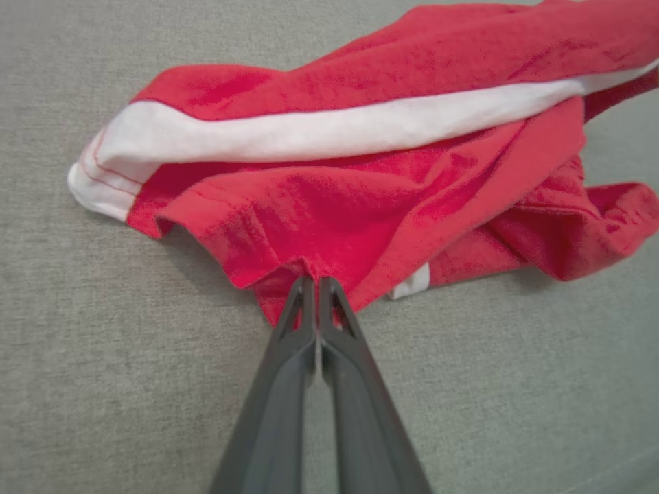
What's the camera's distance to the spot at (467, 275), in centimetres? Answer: About 14.7 centimetres
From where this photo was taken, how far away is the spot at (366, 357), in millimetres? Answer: About 73 millimetres
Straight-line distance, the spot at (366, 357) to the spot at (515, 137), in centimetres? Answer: About 11.2 centimetres
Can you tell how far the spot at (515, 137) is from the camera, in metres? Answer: About 0.134 metres
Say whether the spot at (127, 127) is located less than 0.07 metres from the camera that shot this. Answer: No
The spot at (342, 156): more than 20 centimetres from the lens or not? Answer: No
